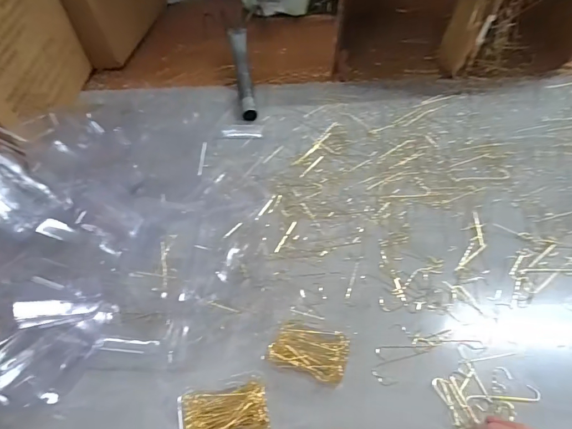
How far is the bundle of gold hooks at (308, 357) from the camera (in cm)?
36.9
